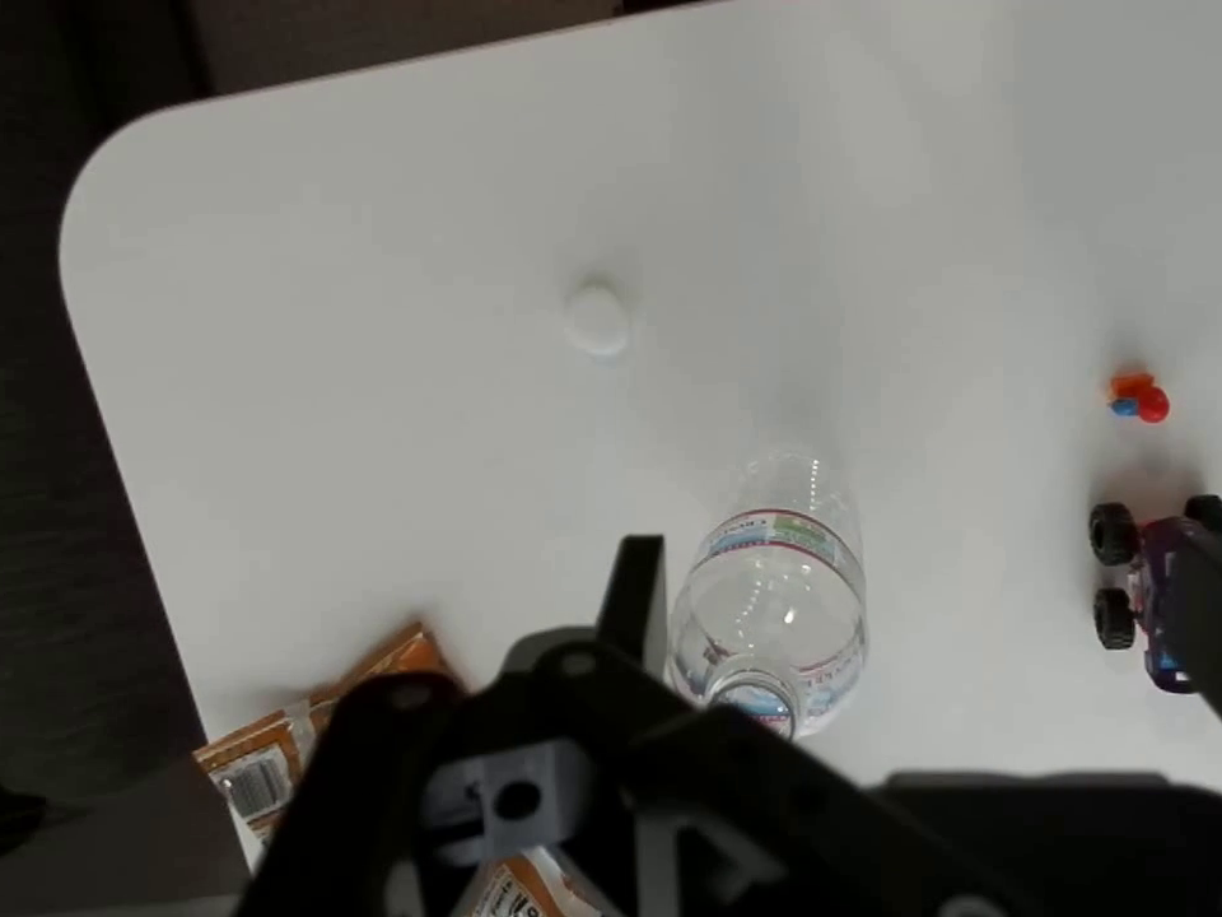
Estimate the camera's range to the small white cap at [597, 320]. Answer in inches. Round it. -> 16 inches
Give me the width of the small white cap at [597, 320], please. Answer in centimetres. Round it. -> 3 centimetres
